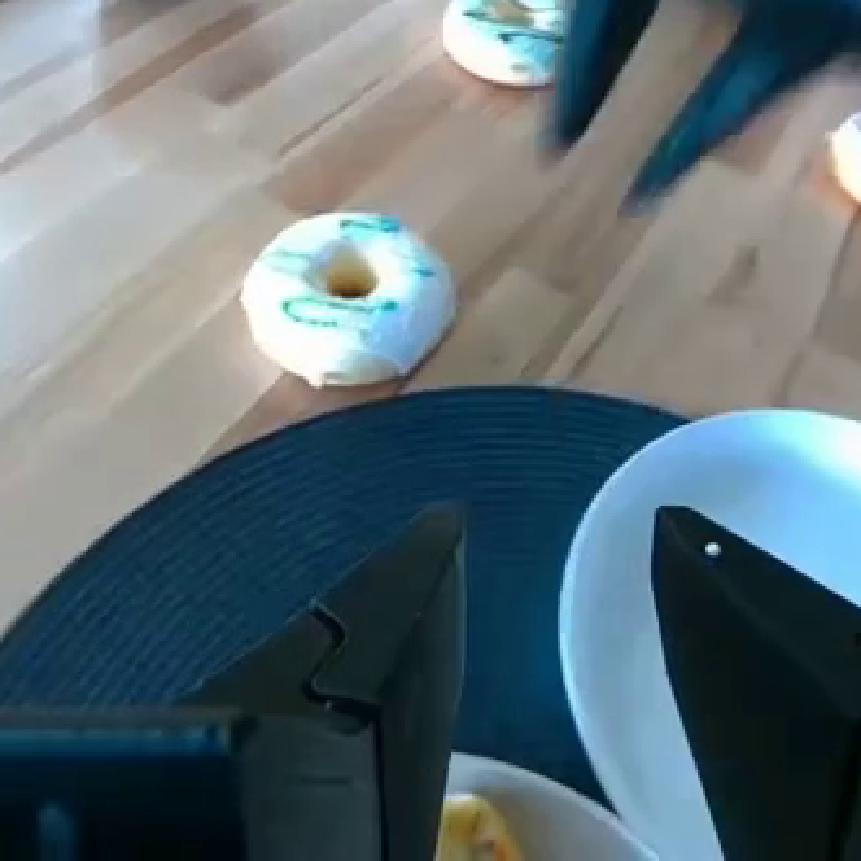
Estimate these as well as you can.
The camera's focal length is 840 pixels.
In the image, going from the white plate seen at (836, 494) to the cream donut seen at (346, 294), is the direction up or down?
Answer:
up
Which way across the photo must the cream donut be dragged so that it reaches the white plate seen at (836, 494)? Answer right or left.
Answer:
right
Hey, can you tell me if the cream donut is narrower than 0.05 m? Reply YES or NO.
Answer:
NO.
